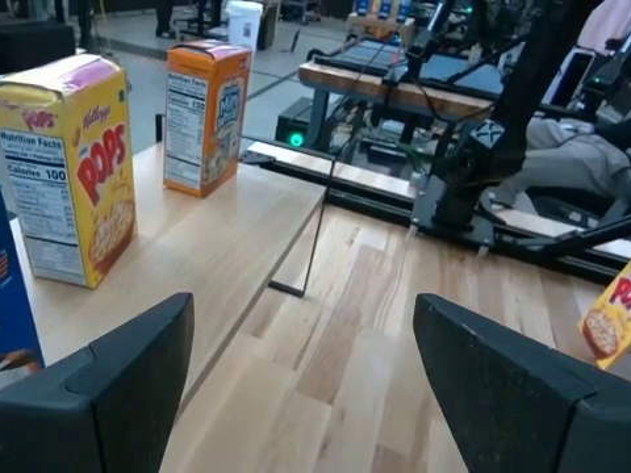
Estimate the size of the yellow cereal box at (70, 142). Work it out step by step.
Physical span: about 12.6 cm
Endpoints: (50, 65), (105, 272)
Span in pixels = sqrt((105 - 50)^2 + (272 - 65)^2) = 214 px
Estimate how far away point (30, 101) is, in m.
0.206
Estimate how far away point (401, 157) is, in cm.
272.5
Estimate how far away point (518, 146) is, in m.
0.579
